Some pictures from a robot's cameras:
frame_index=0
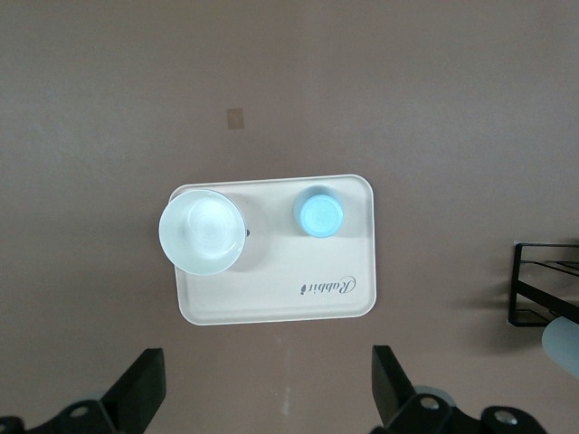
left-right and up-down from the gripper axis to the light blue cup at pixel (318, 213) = Right by 42 mm / up by 48 mm
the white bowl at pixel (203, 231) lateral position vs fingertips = Left by 121 mm
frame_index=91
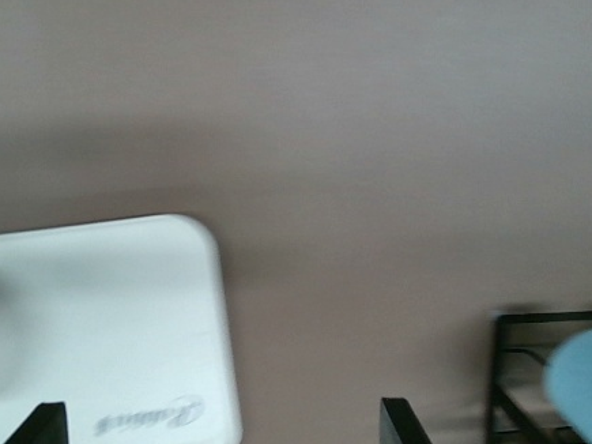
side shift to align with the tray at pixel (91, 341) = Left by 124 mm
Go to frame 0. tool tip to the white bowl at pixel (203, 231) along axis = 353 mm
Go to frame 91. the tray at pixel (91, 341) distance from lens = 419 mm
